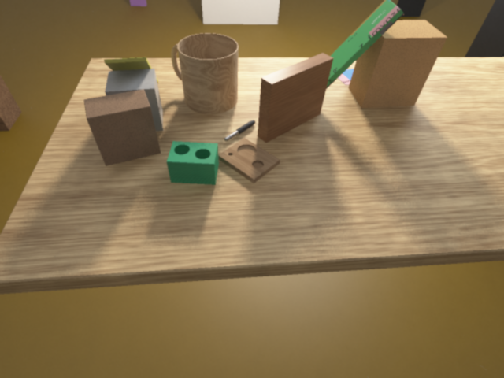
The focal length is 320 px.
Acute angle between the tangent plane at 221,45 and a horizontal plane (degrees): 90°
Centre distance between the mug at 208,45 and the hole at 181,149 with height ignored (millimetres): 194 mm
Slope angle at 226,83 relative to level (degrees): 90°
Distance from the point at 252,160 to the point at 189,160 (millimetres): 99 mm
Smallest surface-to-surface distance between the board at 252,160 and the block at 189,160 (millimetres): 7 mm
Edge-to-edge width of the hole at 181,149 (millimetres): 22 mm
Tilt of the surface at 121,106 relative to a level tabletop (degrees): 0°
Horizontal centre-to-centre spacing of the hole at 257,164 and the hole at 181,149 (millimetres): 107 mm
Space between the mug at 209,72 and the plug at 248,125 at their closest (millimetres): 55 mm
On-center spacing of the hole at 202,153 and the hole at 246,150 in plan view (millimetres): 76 mm
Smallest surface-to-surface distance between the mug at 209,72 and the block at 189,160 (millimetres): 127 mm
